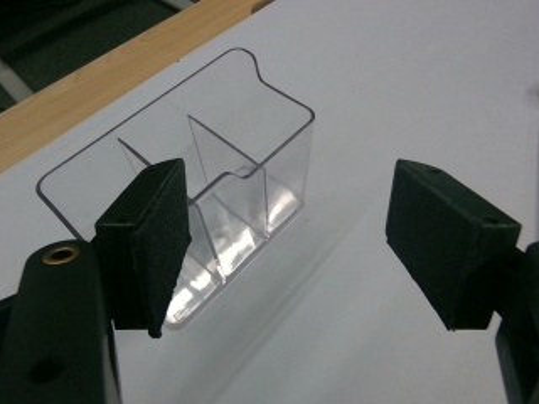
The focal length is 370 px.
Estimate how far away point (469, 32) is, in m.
0.367
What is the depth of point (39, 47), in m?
1.547
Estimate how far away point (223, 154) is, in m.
0.243
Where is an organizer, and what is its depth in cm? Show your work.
Pixel: (201, 111)
Edge pixels: (134, 114), (264, 244)
Span in pixels = √((264 − 134)² + (244 − 114)²) = 184 px
True span ≈ 11.5 cm
Depth = focal length × true span / span in pixels = 370 × 11.5 / 184 = 23.1 cm
